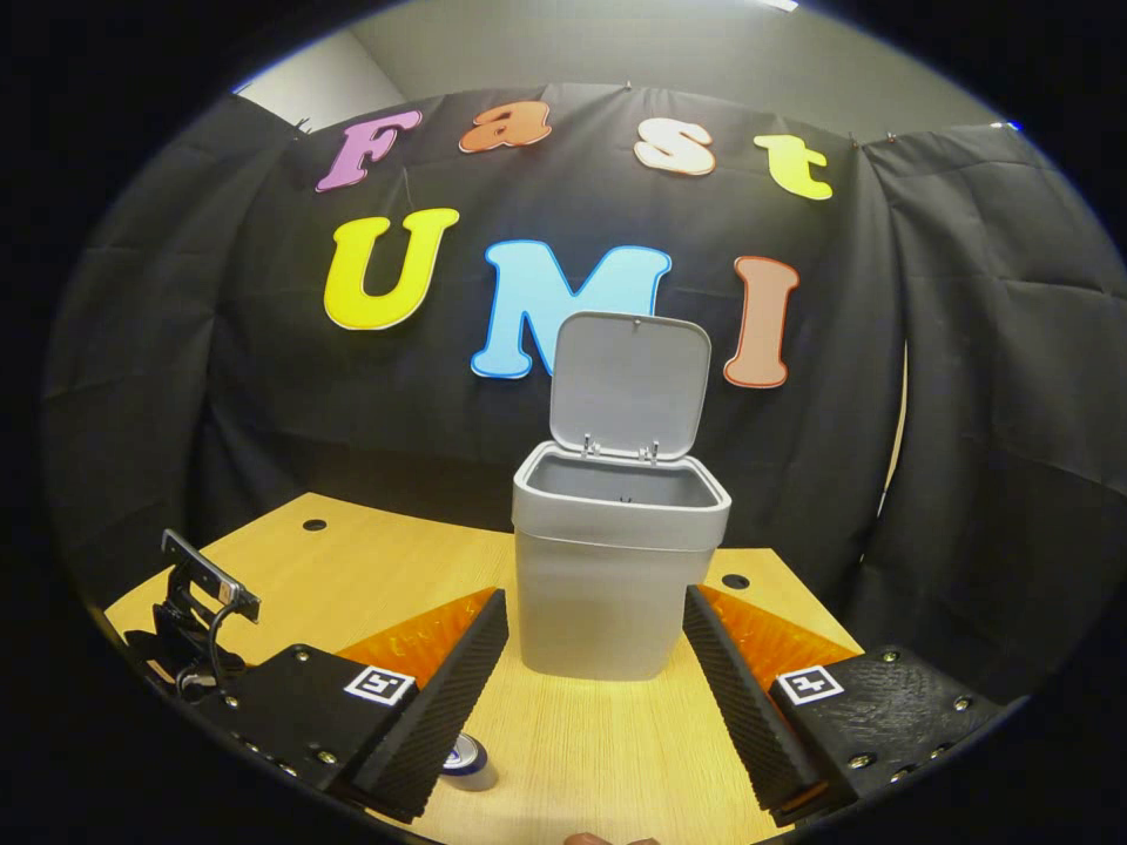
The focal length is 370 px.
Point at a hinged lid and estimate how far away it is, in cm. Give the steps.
Location: (627, 382)
Opposite edges: (552, 378), (705, 394)
Apparent size = √((705 − 552)² + (394 − 378)²) = 154 px
Real size ≈ 18.6 cm
Distance from the camera = focal length × real size ÷ apparent size = 370 × 18.6 ÷ 154 = 44.7 cm
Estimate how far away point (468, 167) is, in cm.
53.5
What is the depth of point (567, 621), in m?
0.322
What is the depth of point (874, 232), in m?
0.550
